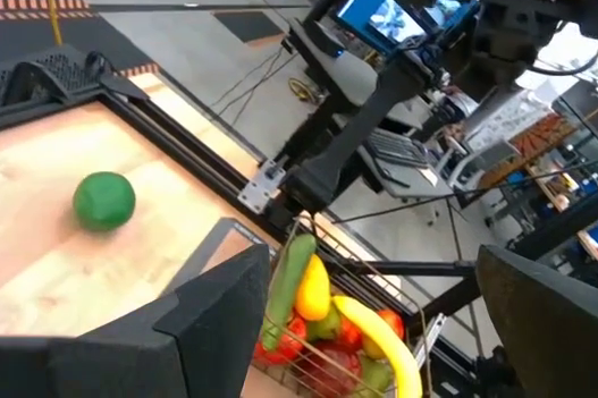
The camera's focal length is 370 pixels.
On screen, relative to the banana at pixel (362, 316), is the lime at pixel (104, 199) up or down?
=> up
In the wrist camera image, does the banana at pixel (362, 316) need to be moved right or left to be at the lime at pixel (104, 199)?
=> left
